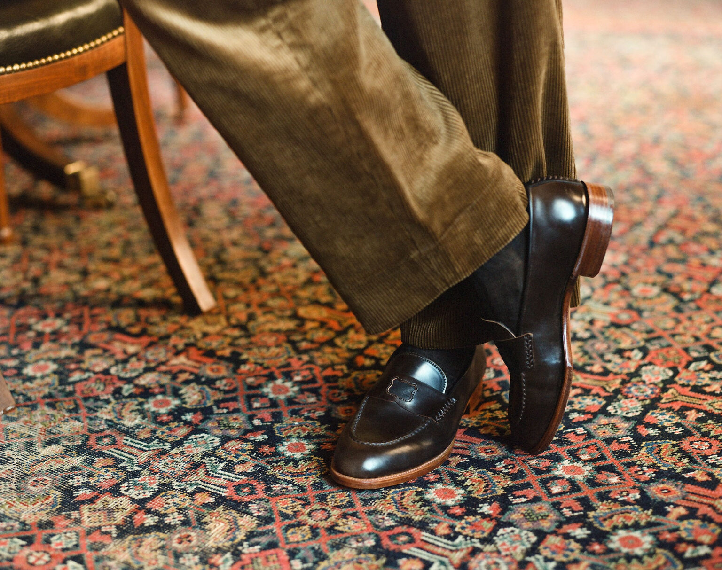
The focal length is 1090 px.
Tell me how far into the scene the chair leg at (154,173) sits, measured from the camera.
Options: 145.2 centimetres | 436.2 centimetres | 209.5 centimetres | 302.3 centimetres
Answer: 145.2 centimetres
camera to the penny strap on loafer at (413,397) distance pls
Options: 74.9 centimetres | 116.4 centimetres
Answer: 116.4 centimetres
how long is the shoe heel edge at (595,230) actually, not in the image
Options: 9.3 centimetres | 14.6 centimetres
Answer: 9.3 centimetres
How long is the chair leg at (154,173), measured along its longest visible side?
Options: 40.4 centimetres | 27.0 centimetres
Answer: 40.4 centimetres
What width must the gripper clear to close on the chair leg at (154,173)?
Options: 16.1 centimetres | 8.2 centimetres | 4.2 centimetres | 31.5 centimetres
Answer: 4.2 centimetres
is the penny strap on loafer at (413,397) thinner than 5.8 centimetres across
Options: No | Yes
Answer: Yes
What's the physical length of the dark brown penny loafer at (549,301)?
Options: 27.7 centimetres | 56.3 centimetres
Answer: 27.7 centimetres
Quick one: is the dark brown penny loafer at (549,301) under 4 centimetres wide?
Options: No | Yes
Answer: No
